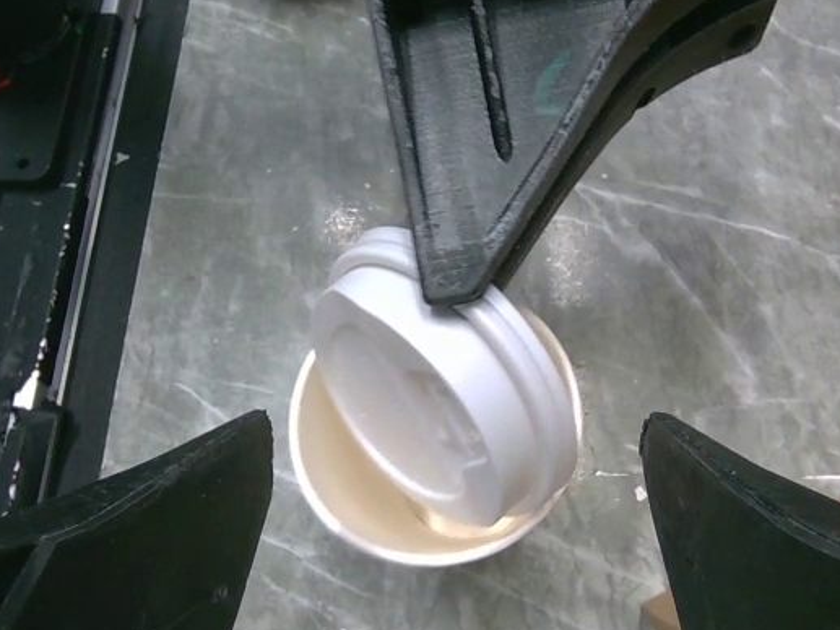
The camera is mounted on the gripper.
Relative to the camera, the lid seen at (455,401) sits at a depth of 15 cm.
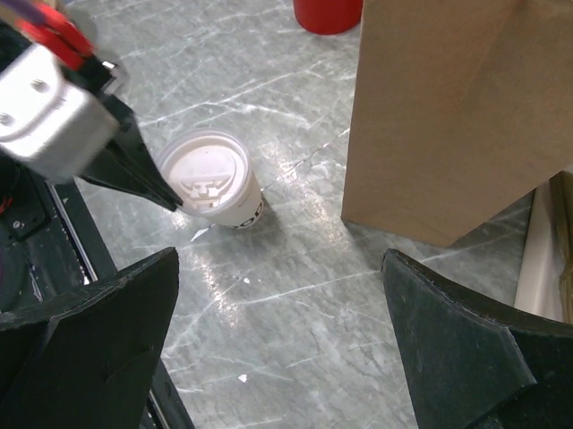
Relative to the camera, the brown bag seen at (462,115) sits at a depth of 17 cm.
